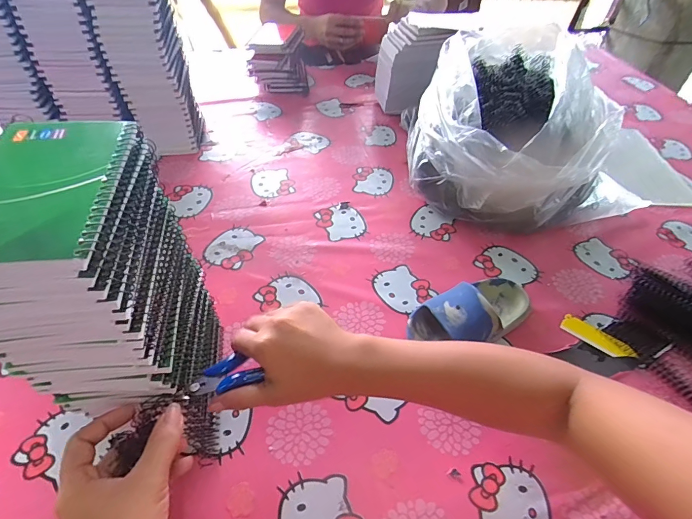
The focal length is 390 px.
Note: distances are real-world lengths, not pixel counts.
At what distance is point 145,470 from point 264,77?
0.826m

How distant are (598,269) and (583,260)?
2.3 cm

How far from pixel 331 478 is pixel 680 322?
46.7cm

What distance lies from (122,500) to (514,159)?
1.777 ft

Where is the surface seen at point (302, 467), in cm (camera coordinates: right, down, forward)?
(-4.4, 20.8, 38.6)

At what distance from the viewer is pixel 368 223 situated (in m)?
0.625

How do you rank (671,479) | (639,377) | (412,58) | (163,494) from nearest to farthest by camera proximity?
(671,479)
(163,494)
(639,377)
(412,58)

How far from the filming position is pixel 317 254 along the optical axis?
57.8 centimetres

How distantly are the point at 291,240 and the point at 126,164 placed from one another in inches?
13.80

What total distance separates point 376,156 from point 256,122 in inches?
10.73

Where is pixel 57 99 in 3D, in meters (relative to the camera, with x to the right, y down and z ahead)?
(-0.465, -0.258, 0.625)

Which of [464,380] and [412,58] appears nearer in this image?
[464,380]

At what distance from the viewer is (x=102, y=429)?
29.5 cm

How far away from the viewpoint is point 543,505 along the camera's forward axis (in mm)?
369

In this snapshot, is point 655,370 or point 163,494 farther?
point 655,370

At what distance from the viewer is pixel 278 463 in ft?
1.274

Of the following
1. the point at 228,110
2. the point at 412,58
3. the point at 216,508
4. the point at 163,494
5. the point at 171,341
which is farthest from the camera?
the point at 228,110

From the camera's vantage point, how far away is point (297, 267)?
22.03 inches

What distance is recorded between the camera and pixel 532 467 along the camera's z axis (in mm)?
390

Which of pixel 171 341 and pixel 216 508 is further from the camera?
pixel 216 508

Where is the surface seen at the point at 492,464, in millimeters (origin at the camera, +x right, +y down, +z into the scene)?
(149, 208, 392)

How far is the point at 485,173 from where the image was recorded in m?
0.541

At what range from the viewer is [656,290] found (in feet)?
1.643
